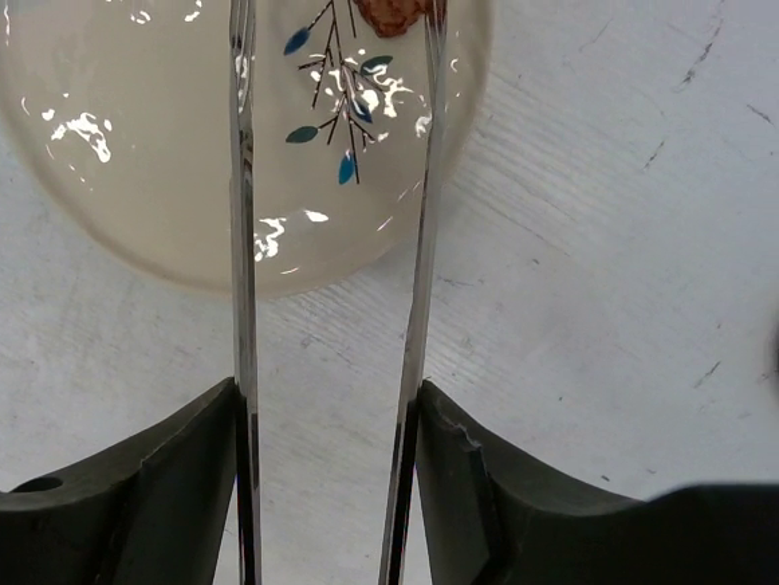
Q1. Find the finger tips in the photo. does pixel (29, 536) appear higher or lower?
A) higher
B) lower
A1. B

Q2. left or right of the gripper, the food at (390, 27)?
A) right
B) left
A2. A

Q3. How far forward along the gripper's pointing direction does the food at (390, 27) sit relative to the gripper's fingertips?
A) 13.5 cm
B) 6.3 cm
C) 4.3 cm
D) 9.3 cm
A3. A

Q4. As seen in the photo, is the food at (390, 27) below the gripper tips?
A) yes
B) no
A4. B

